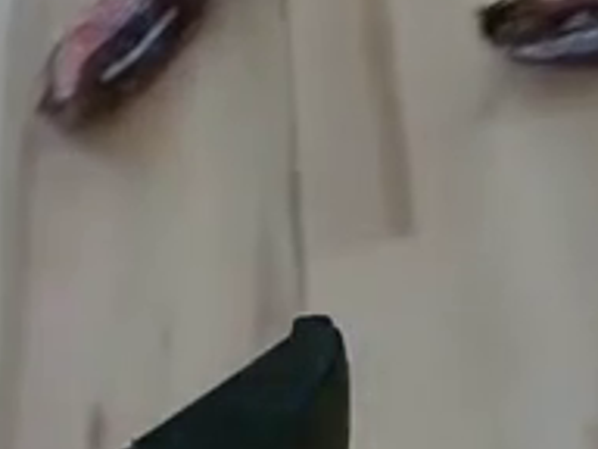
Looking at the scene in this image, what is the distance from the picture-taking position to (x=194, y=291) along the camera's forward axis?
15.04 inches

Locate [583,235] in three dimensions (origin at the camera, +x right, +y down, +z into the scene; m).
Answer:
(0.094, 0.004, 0.322)

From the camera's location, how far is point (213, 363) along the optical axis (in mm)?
364

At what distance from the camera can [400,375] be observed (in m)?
0.330

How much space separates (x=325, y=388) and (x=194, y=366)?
28.1 centimetres

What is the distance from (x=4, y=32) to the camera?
1.647 feet

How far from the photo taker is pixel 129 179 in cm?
42.3

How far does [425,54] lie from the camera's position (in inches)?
15.15

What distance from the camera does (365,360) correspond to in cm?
33.8

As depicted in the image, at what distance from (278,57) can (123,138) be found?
0.074 m

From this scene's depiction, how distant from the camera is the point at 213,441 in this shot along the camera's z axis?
0.260 ft

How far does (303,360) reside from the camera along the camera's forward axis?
0.096m

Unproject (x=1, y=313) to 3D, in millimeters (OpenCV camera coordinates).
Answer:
(-115, 34, 420)

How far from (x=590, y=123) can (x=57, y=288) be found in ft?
0.706

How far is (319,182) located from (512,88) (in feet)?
0.261

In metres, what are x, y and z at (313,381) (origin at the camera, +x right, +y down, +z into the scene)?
(0.002, 0.014, 0.090)

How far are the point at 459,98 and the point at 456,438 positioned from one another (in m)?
0.126
